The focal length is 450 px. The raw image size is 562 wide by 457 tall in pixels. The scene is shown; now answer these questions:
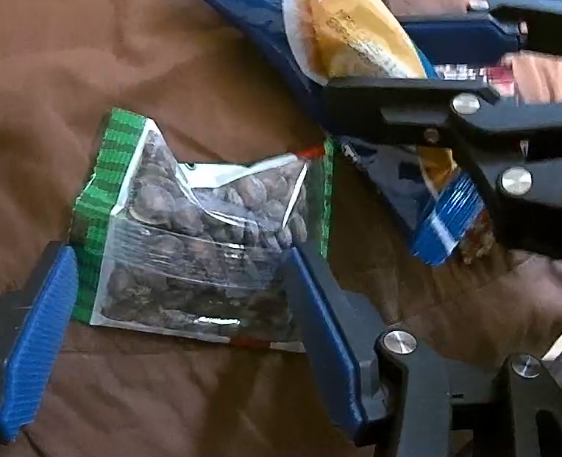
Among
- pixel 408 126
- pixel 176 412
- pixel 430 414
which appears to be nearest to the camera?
pixel 430 414

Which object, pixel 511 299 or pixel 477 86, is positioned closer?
pixel 477 86

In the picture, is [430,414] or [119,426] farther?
[119,426]

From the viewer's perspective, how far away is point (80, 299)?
0.465ft

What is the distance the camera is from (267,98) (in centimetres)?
17.2

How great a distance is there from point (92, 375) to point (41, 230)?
2.09 inches

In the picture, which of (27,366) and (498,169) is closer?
(27,366)

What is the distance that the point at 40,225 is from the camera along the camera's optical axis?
5.44 inches

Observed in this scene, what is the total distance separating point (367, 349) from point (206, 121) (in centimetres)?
10.6

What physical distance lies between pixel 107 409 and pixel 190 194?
8.1 cm

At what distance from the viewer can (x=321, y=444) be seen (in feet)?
0.554

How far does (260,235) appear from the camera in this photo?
0.154 m

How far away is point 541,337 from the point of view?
21.7cm

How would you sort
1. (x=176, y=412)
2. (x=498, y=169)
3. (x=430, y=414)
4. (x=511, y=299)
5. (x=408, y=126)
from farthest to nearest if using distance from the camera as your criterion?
(x=511, y=299) > (x=176, y=412) > (x=408, y=126) > (x=498, y=169) > (x=430, y=414)

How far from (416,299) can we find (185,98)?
4.94 inches

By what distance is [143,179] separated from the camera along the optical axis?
144 millimetres

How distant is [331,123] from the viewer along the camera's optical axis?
0.152m

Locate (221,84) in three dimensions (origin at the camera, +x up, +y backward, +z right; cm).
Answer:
(5.4, -16.7, -2.2)

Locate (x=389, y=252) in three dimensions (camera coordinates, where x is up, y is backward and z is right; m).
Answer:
(-0.011, -0.185, 0.045)

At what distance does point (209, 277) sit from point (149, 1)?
112 mm

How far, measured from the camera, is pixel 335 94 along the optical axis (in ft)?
0.458

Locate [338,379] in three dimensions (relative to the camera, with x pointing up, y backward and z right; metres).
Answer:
(-0.030, -0.089, 0.012)

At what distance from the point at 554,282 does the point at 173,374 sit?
20.5 centimetres
